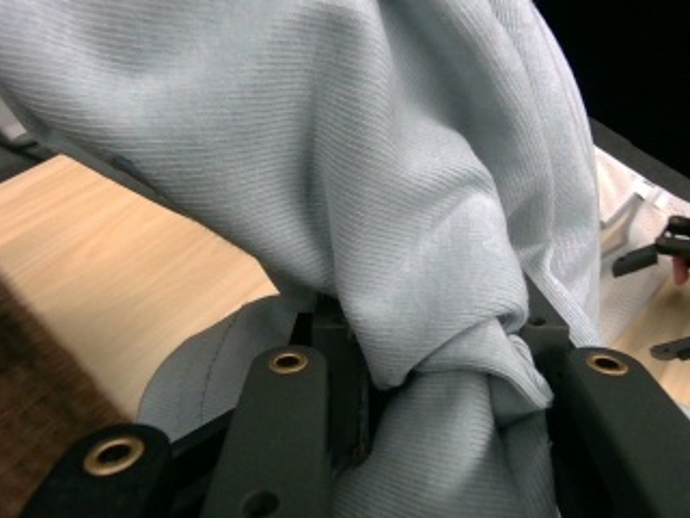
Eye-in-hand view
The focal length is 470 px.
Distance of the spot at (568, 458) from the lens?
68 mm
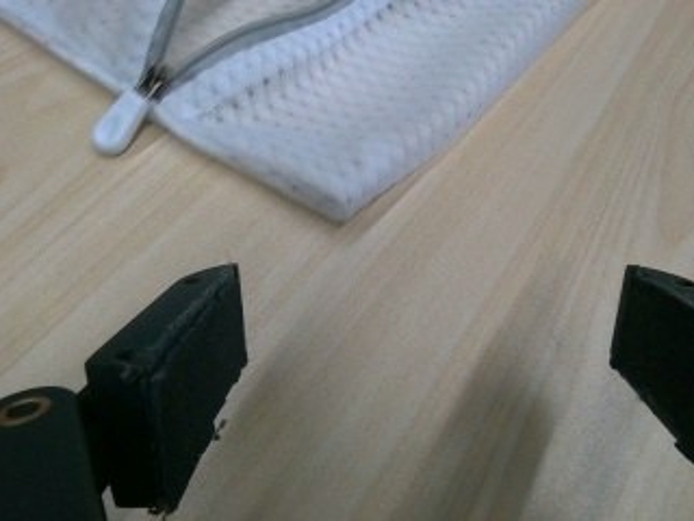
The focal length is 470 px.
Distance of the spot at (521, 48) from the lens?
171 mm
